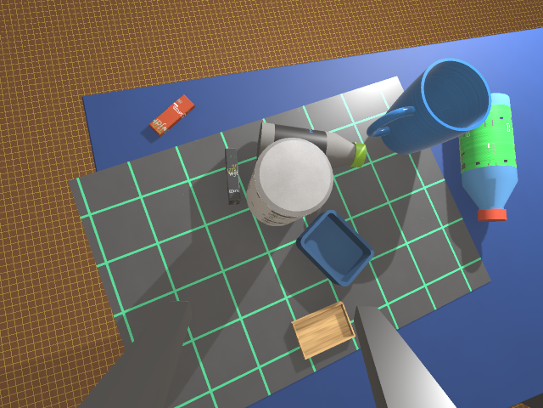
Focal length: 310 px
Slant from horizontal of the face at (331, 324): 0°
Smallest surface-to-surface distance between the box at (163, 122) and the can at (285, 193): 11.5 centimeters
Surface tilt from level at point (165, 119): 0°
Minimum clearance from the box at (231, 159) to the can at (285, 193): 0.9 centimeters
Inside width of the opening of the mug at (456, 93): 7.7 centimeters
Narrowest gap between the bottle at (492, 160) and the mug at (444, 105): 3.5 centimeters
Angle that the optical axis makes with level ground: 77°
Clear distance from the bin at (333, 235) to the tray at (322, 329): 2.0 centimeters
